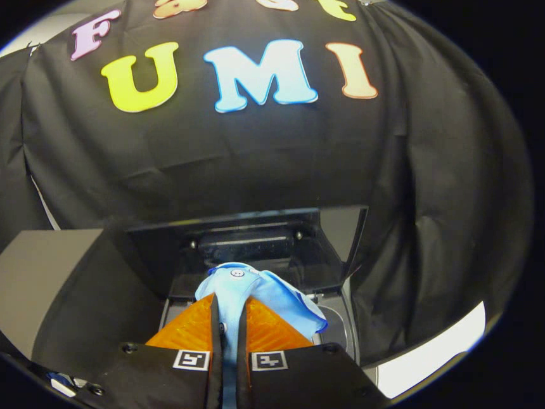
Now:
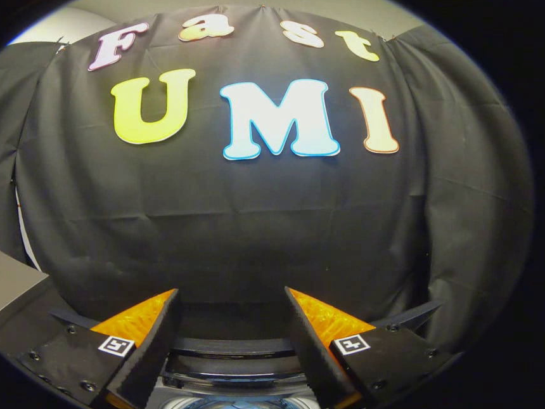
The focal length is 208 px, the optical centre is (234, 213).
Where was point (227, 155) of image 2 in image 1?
[218, 109]
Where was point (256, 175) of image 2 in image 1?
[247, 122]
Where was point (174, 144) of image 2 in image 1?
[171, 107]
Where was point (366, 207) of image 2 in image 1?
[349, 145]
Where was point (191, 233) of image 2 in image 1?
[199, 178]
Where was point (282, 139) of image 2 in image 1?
[265, 91]
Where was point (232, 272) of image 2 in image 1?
[238, 206]
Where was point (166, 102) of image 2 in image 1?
[156, 73]
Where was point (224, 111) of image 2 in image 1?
[210, 73]
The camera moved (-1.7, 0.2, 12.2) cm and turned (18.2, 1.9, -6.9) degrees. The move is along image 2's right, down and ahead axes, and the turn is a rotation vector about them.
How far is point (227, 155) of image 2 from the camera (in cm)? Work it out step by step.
Same point in image 1: (218, 109)
Lens distortion: too large to triangulate
Depth ~ 60.5 cm
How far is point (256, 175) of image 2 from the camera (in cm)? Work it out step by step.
Same point in image 1: (247, 122)
Lens distortion: too large to triangulate
Depth ~ 60.8 cm
